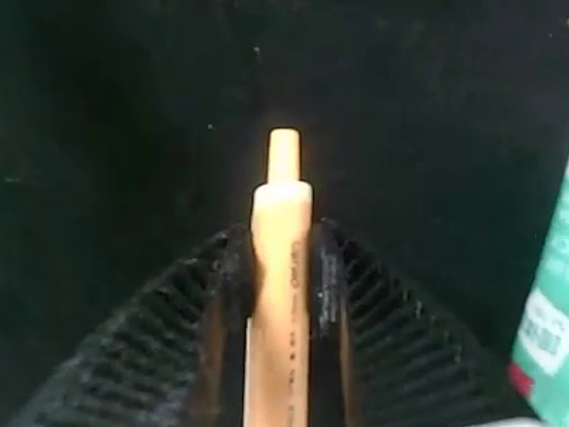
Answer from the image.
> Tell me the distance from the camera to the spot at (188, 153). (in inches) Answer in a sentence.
That's 5.0 inches.
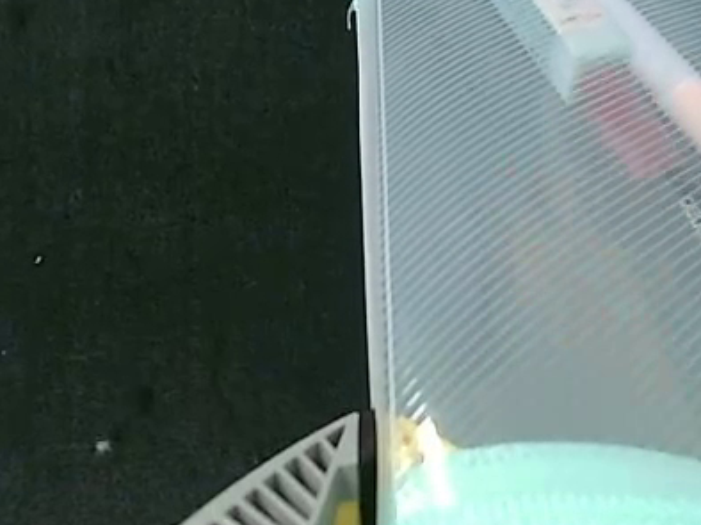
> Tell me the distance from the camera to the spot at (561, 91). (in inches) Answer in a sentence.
That's 7.6 inches.
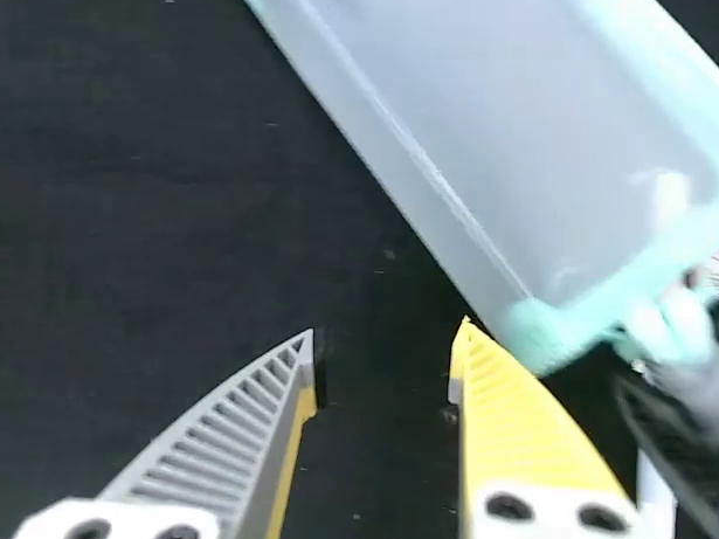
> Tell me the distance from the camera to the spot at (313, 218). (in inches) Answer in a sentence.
That's 7.7 inches.
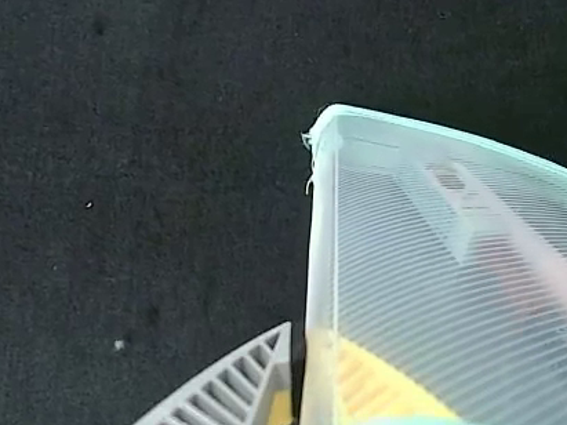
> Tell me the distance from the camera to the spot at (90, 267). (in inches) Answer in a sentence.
That's 8.3 inches.
